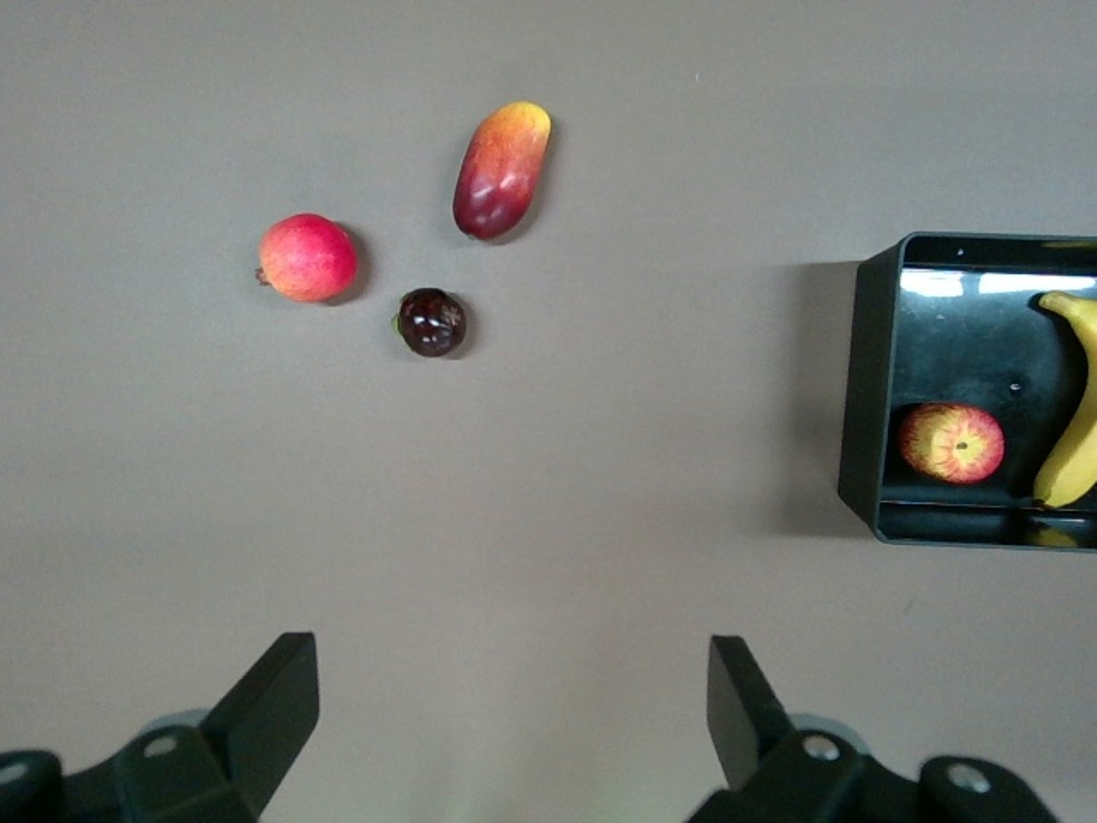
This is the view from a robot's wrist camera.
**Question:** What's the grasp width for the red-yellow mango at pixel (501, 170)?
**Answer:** 6.4 cm

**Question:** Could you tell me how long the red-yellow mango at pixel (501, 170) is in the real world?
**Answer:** 11.6 cm

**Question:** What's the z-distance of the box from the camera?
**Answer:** 59.4 cm

